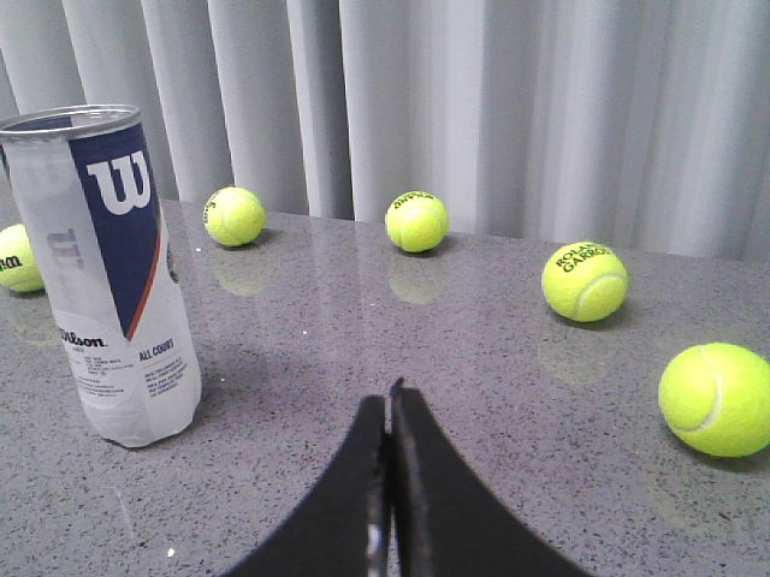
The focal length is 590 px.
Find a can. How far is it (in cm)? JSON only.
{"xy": [78, 168], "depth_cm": 29.5}
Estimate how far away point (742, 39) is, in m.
0.536
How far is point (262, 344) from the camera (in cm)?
49.8
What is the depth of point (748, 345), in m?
0.461
